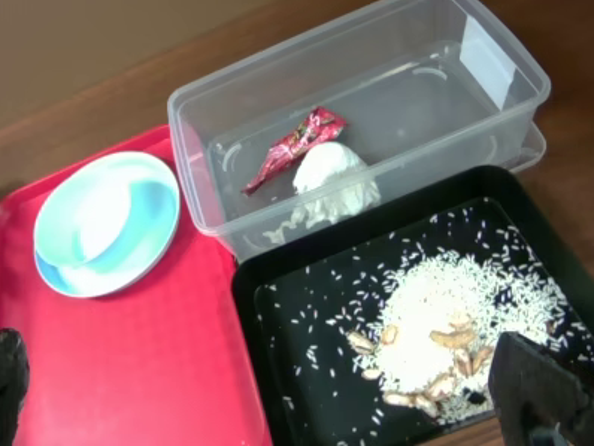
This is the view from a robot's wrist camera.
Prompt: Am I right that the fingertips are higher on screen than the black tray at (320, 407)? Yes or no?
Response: yes

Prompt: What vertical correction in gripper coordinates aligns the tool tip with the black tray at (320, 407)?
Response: 10.5 inches down

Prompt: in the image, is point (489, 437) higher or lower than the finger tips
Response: lower

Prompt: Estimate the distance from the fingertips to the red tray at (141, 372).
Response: 16.2 inches

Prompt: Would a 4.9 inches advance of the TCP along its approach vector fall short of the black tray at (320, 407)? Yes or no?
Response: yes

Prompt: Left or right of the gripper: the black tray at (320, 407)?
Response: right

